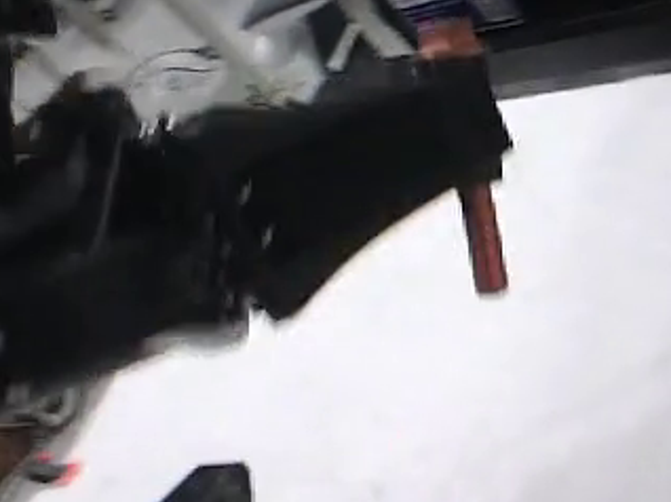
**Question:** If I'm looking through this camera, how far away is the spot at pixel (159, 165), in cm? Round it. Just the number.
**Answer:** 26

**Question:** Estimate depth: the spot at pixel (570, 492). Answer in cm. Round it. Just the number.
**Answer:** 46

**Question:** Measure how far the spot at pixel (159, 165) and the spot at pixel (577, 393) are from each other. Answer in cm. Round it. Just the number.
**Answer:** 30

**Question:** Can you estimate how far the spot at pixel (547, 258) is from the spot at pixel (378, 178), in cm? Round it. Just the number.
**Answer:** 33

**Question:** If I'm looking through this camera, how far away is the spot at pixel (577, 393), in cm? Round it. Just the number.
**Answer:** 50

